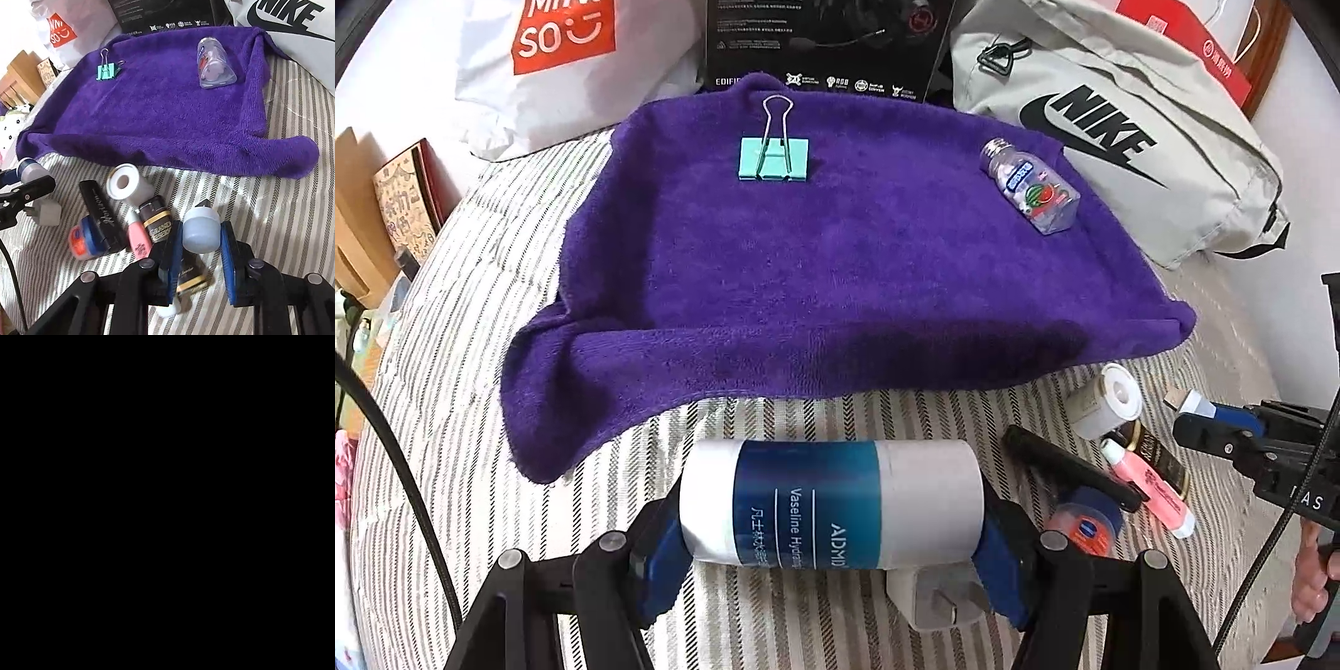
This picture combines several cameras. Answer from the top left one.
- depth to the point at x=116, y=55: 12.0 in
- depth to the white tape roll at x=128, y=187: 5.6 in
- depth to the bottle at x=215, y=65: 6.7 in
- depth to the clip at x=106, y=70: 11.0 in
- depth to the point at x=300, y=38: 5.3 in
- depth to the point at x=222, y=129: 6.6 in
